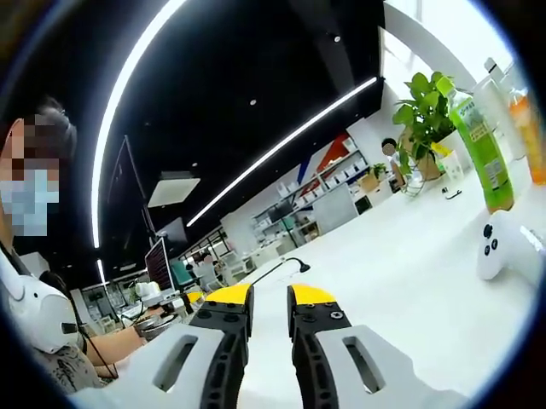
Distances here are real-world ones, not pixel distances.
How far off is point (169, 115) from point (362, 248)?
265.1 centimetres

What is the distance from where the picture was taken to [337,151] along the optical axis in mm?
4782

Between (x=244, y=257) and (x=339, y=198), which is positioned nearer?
(x=339, y=198)

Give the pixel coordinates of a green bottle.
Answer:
[479,141]

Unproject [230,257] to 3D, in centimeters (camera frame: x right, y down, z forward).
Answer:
(-92.5, 122.0, 389.1)

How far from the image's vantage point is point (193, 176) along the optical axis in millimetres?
3135

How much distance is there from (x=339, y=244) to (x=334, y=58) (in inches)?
128.00

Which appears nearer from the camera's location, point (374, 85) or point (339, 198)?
point (339, 198)

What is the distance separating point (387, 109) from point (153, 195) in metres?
5.932

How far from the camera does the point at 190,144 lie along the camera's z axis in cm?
274.9

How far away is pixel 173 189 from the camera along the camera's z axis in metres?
3.059

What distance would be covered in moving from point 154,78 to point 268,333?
2423 millimetres

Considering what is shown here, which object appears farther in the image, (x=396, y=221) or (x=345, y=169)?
(x=345, y=169)

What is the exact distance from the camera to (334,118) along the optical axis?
4.154m

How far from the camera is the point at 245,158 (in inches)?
159.83

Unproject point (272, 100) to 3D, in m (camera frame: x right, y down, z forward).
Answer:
(0.019, -1.815, 2.790)

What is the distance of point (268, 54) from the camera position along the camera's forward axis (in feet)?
6.042

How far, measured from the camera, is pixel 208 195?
4595 millimetres
